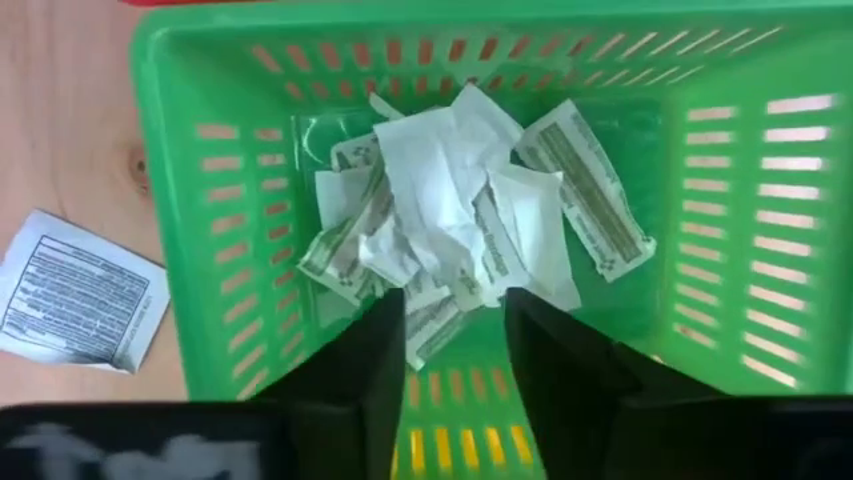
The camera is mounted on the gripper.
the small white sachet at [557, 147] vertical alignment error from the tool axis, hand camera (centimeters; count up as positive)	4
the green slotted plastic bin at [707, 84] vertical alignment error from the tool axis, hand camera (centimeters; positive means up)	5
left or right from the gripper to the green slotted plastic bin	right
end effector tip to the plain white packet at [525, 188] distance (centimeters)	5
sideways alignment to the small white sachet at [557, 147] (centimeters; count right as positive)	3
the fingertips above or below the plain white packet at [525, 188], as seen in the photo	below
